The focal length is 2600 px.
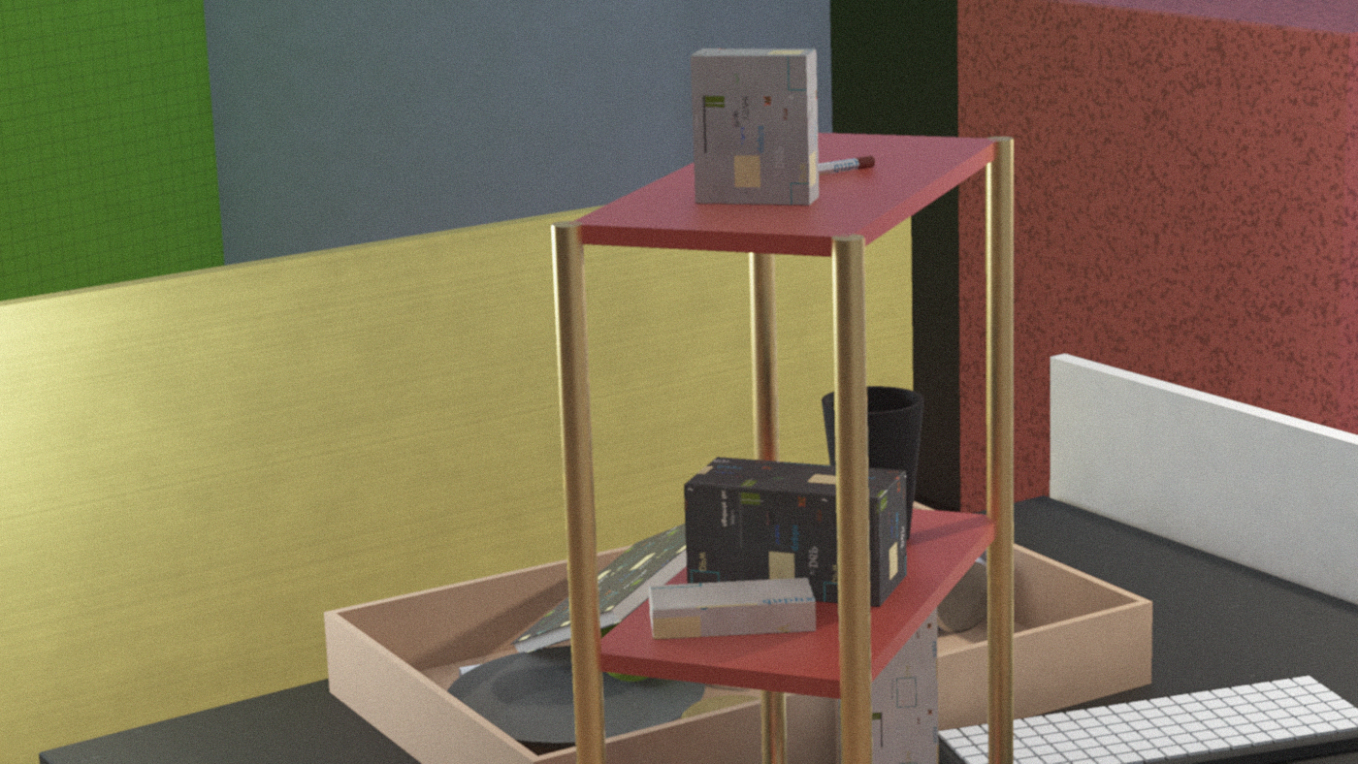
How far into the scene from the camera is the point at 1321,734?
6.907ft

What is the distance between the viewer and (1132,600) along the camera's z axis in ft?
7.397

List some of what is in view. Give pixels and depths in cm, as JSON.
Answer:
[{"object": "keyboard", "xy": [1180, 729], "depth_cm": 211.9}]

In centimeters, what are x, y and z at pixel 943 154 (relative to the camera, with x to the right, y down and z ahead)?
(17.4, -14.9, 171.0)

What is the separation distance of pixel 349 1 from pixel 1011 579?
173.11 inches

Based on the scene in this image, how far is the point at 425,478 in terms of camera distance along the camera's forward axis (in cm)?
263.3

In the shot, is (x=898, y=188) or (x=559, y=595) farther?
(x=559, y=595)

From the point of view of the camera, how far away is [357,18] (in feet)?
19.669

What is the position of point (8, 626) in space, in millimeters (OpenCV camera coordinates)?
(-622, 227, 2414)

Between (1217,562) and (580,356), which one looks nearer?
(580,356)

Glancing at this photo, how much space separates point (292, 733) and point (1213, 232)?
171.8 centimetres

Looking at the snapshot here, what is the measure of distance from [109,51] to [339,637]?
13.398ft

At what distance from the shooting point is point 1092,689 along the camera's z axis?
7.313 ft

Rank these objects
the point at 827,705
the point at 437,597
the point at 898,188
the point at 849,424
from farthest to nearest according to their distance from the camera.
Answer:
the point at 437,597 → the point at 827,705 → the point at 898,188 → the point at 849,424

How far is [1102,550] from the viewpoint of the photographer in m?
2.609

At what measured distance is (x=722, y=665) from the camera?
157.1 centimetres

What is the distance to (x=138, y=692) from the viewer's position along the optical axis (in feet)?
8.208

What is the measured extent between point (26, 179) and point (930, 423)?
2.357 metres
